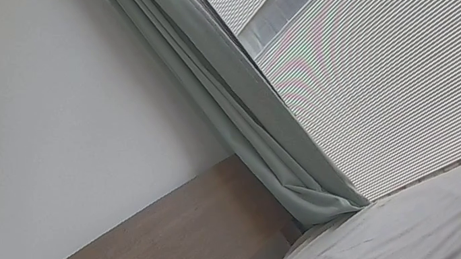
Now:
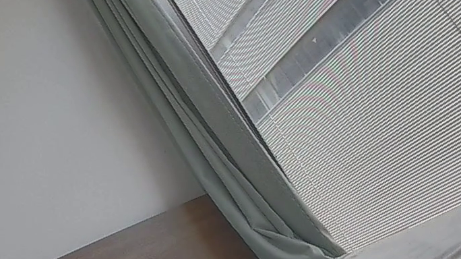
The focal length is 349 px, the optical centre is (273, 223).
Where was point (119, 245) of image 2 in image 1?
[161, 212]
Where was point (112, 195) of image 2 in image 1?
[146, 164]
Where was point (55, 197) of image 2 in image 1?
[92, 173]
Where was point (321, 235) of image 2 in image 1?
[346, 187]
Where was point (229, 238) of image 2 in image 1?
[257, 195]
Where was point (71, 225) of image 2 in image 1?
[112, 198]
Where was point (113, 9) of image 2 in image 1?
out of view
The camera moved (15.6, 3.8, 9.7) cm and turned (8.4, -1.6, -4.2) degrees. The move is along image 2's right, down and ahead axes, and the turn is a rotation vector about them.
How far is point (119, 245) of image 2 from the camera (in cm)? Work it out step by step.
Match in image 1: (161, 212)
Lens distortion: too large to triangulate
Depth: about 114.9 cm
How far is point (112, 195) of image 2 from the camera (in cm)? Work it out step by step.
Match in image 1: (146, 164)
Lens distortion: too large to triangulate
Depth: about 124.3 cm
